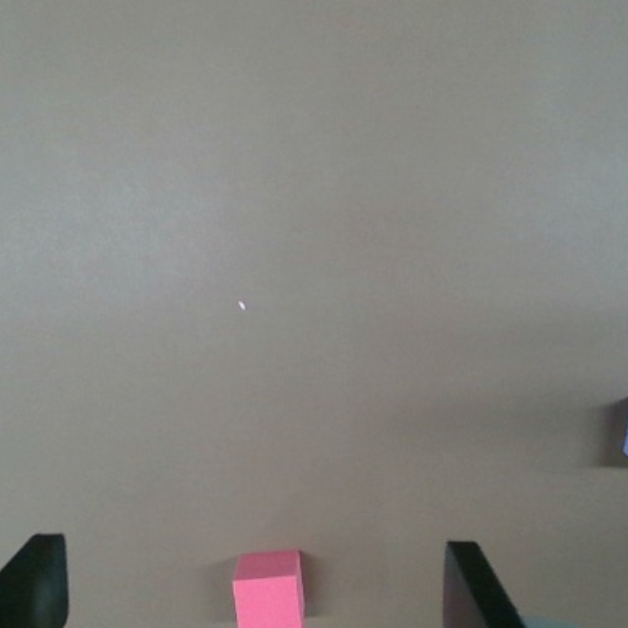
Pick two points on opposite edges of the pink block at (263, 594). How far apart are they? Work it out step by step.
Physical size ≈ 6.4 cm
Endpoints: (234, 597), (302, 592)
Size in the image = √((302 − 234)² + (597 − 592)²) = 68 px
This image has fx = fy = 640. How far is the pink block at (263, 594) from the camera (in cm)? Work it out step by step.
Distance from the camera = focal length × physical size ÷ size in the image = 640 × 6.4 ÷ 68 = 60.2 cm
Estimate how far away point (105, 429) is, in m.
0.647
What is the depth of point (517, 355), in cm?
62.9
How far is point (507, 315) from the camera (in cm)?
62.6
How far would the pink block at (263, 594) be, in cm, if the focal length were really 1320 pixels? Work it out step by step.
Distance from the camera = focal length × physical size ÷ size in the image = 1320 × 6.4 ÷ 68 = 124.2 cm
